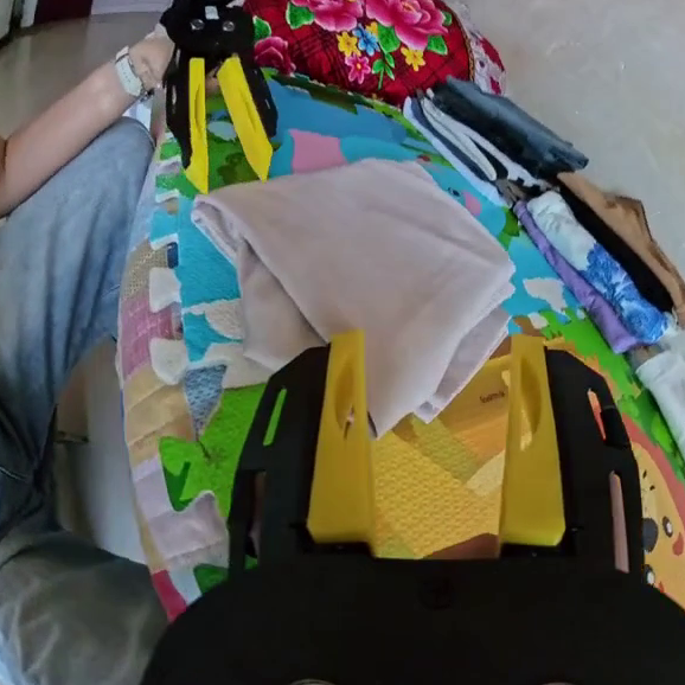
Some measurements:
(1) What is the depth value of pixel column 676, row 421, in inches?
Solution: roughly 15 inches
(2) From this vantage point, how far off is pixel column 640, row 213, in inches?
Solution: roughly 22 inches
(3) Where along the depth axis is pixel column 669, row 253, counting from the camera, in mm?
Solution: roughly 562 millimeters
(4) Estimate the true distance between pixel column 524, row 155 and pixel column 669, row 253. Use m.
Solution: roughly 0.50 meters
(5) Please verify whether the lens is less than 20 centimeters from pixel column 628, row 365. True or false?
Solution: false
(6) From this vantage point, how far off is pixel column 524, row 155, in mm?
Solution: roughly 561 millimeters
